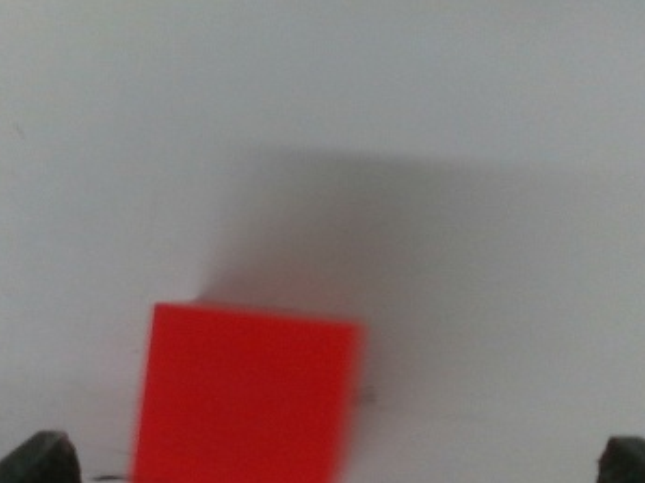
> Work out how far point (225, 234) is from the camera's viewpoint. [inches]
10.0 inches
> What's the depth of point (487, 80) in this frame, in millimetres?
254 millimetres
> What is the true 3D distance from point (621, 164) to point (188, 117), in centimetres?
13.1 centimetres
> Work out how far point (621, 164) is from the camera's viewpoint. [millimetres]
258 millimetres
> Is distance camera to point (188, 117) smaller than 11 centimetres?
no
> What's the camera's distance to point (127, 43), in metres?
0.260 metres
